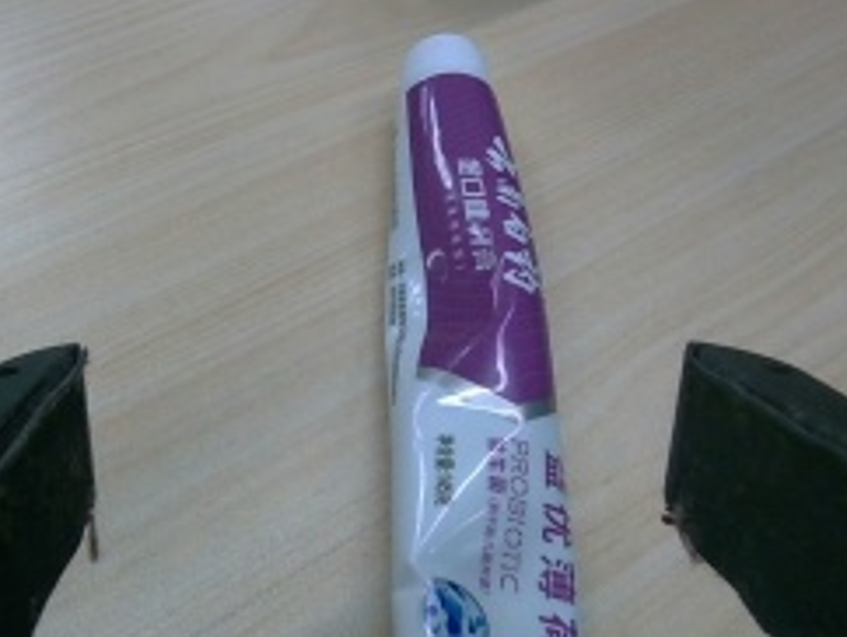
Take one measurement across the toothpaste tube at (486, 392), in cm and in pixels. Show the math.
Physical size ~ 3.4 cm
Edges: (390, 392), (554, 392)
Size in the image = 554 - 390 = 164 px
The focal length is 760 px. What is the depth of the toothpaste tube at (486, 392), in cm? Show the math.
Distance = focal length * physical size / size in the image = 760 * 3.4 / 164 = 15.8 cm
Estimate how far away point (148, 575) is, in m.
0.15
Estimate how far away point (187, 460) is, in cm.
16.9
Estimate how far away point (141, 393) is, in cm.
18.0
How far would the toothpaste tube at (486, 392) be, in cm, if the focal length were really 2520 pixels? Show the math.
Distance = focal length * physical size / size in the image = 2520 * 3.4 / 164 = 52.2 cm
